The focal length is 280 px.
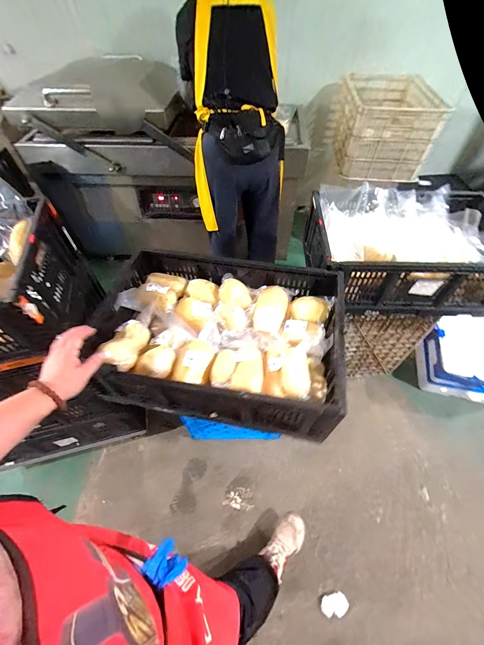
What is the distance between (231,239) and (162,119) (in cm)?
60.3

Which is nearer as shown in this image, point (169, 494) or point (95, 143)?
point (169, 494)

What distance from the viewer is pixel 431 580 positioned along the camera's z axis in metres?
0.960

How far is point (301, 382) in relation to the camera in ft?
1.964

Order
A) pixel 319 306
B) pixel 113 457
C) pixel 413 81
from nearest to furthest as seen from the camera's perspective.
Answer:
pixel 319 306, pixel 113 457, pixel 413 81

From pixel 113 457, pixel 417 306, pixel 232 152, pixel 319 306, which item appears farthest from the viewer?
pixel 113 457

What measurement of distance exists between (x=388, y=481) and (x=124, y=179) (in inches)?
73.77

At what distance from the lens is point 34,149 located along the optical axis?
4.205 ft

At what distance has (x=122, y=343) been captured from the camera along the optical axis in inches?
26.28

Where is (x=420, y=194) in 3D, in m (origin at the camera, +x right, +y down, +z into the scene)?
(0.599, -0.429, 0.928)

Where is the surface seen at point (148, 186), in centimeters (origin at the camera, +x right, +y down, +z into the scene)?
(-50.6, -73.6, 149.2)

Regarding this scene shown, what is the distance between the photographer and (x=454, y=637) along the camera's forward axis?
2.843 ft

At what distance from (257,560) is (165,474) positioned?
0.482 meters

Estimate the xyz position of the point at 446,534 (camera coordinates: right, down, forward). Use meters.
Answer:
(0.780, 0.806, 1.052)

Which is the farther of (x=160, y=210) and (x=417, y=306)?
(x=160, y=210)

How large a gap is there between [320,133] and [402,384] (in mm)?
1630

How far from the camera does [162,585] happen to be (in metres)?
0.407

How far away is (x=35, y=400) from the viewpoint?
43.1cm

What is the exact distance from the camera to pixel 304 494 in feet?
3.625

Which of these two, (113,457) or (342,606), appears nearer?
(342,606)

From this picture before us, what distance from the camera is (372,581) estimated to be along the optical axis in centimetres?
97.0

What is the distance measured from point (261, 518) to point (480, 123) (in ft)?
8.272

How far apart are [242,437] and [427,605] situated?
80.7cm
